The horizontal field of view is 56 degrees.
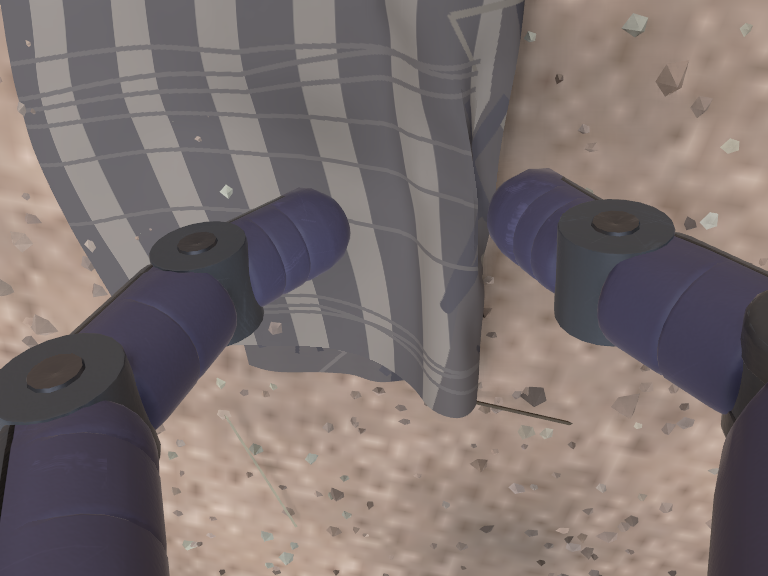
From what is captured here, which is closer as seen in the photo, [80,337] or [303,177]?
[80,337]

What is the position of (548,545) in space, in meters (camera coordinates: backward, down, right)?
(-0.225, 0.081, 0.052)

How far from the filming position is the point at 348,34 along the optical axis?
13.9cm

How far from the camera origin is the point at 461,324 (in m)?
0.158

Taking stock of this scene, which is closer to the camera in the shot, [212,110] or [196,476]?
[212,110]

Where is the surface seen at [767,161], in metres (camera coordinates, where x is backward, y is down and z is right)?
(-0.147, -0.026, 0.079)

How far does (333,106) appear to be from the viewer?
147 mm

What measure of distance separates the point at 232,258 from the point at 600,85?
0.081m

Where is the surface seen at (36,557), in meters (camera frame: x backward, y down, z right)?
(-0.068, 0.026, -0.033)

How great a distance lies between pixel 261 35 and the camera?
14.0cm

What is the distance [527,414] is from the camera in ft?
0.621

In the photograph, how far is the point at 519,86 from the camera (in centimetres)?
14.4

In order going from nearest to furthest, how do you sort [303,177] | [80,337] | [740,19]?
[80,337] → [740,19] → [303,177]

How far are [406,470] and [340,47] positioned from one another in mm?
126

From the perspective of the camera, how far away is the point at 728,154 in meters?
0.147

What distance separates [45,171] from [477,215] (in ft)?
0.329

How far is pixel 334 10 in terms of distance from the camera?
137 mm

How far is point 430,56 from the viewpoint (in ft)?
0.425

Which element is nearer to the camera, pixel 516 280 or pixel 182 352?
pixel 182 352

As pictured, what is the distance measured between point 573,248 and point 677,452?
0.116 metres

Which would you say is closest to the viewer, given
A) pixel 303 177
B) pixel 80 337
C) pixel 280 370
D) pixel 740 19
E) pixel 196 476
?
pixel 80 337

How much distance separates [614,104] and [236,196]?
8.4cm

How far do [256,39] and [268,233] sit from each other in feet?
0.143
